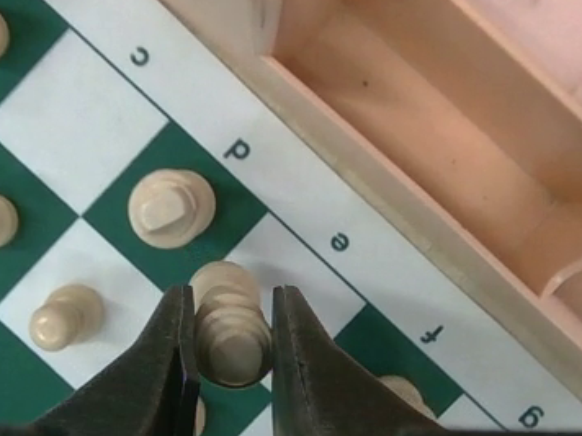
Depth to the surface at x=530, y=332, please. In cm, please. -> About 19.7 cm.
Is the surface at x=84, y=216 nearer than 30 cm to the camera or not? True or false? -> True.
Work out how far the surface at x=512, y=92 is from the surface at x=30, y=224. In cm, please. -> About 12.8 cm.
